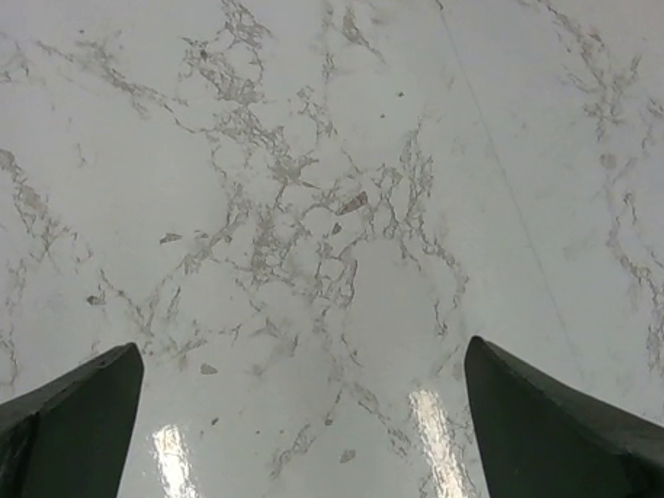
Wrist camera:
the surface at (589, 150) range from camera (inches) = 16.9
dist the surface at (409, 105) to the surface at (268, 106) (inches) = 4.0
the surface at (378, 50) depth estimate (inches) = 17.1
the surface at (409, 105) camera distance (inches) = 16.7
